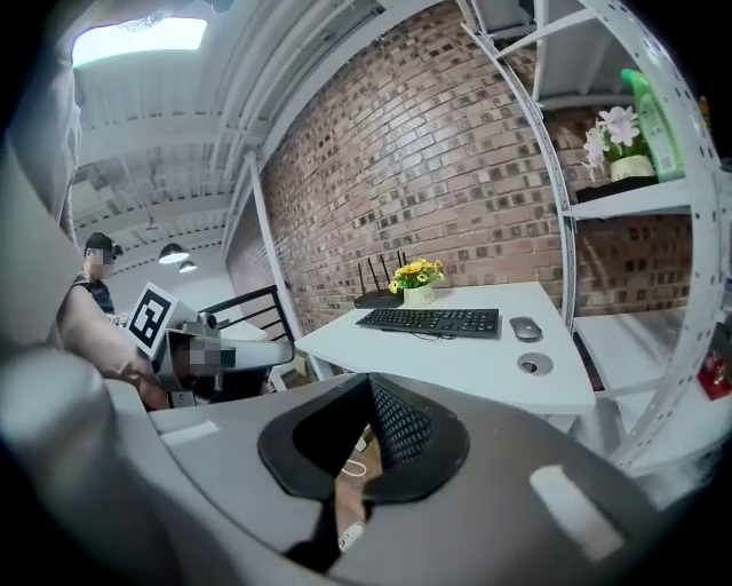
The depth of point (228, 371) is 0.13 meters.
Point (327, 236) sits 1.24 meters from the camera.
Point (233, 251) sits 3.58 meters from the camera.
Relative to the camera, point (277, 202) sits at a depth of 1.60 meters.
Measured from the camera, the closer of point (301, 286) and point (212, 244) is point (301, 286).
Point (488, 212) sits 0.58 meters from the camera.
